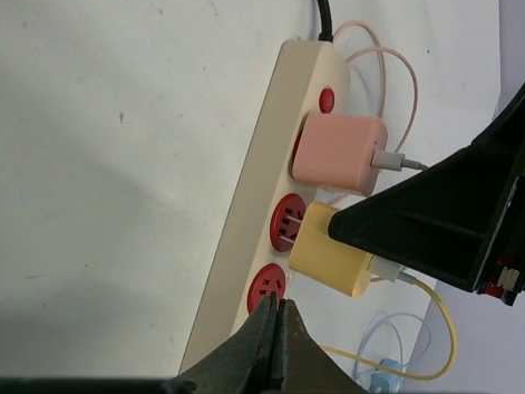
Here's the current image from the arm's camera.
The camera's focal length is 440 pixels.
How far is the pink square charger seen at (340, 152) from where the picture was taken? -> 240 mm
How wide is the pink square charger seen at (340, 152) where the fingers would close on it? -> 44 mm
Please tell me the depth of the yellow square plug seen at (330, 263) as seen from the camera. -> 235 mm
